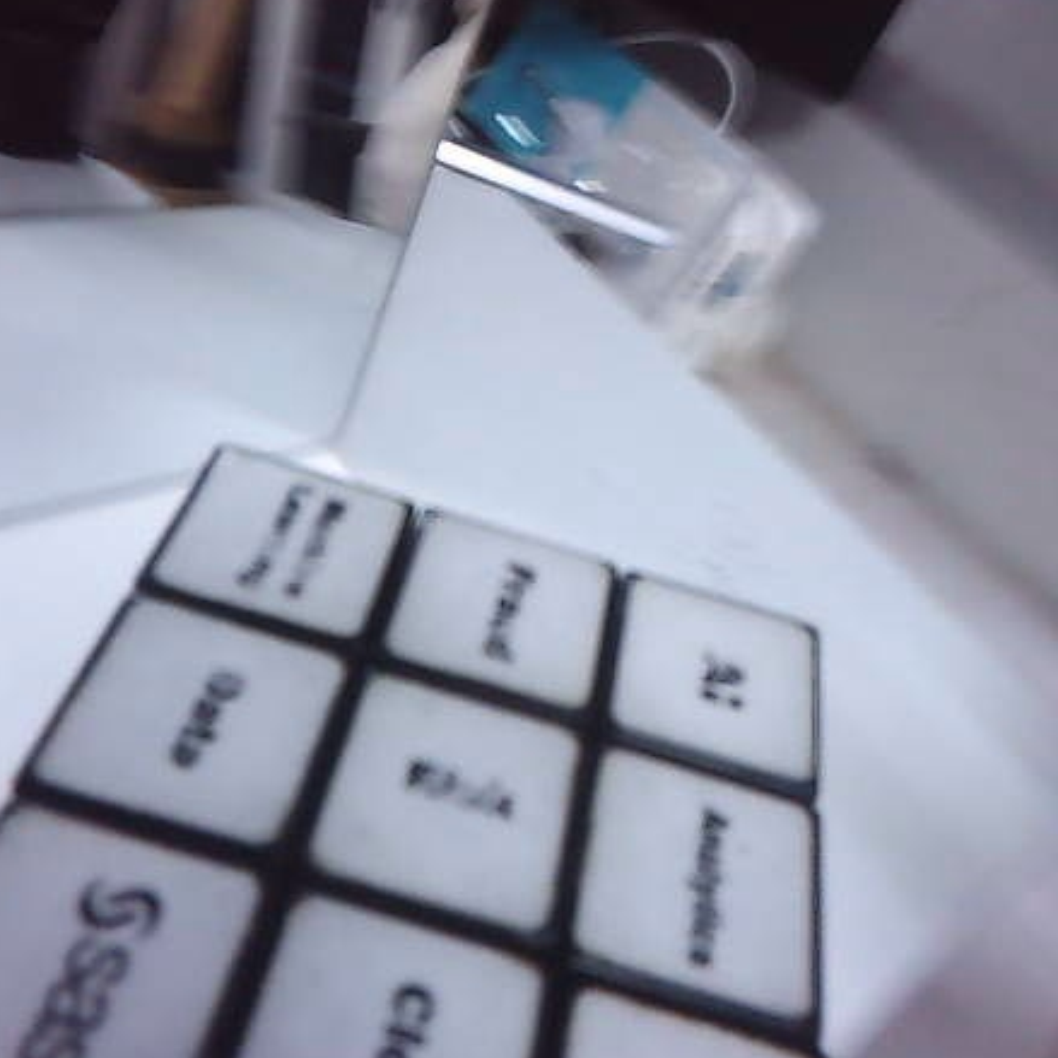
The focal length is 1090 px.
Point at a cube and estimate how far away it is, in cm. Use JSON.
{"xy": [413, 806], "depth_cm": 7.7}
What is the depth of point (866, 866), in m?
0.271
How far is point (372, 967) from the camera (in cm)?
6.7
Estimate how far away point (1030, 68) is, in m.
0.555
